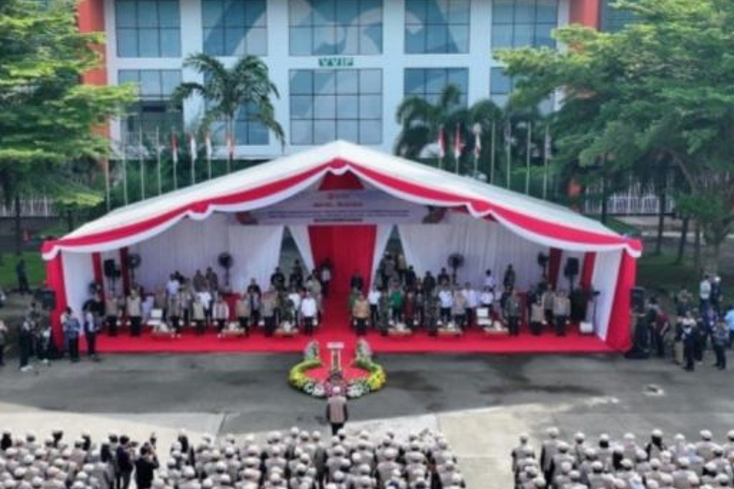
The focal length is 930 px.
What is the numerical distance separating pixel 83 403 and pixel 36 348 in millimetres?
3556

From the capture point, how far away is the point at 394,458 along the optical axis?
12.6m

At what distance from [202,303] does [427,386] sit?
22.3ft

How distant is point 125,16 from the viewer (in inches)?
1751

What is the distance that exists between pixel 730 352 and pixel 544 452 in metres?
10.4

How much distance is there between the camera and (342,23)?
4448 cm

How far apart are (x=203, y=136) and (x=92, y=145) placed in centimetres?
722

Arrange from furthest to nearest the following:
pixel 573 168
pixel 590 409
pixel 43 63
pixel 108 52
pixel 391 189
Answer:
pixel 108 52
pixel 573 168
pixel 43 63
pixel 391 189
pixel 590 409

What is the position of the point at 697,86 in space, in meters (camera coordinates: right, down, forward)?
(8.86, -4.22, 25.69)

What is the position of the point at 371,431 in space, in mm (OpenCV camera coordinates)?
(77, 3436, 16941)

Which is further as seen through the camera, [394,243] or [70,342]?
[394,243]

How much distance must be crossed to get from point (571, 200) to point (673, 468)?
72.1ft

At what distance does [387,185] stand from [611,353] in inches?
262

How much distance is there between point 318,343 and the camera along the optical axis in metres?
21.8

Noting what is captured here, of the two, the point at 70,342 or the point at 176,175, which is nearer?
the point at 70,342

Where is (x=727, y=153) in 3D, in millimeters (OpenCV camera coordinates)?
(9901, -2477, 26254)

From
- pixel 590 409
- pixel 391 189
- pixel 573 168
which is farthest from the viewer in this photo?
pixel 573 168

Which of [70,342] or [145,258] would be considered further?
[145,258]

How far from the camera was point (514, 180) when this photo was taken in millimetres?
34905

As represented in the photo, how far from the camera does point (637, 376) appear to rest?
2030cm

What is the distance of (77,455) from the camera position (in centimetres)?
1266

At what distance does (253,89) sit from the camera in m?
35.0

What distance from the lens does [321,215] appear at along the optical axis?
2485 cm
